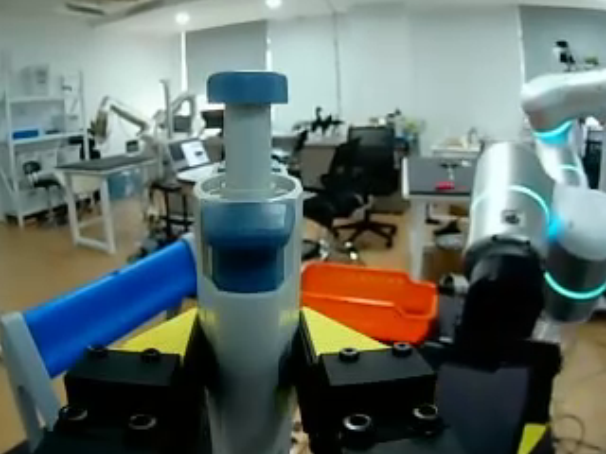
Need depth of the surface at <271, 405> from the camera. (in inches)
4.4 inches

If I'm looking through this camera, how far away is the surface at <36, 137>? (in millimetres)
3788 millimetres

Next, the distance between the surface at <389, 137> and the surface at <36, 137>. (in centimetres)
383.8 centimetres

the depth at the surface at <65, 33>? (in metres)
4.134 metres

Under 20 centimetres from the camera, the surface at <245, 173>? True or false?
true

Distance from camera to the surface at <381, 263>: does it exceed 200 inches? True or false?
false

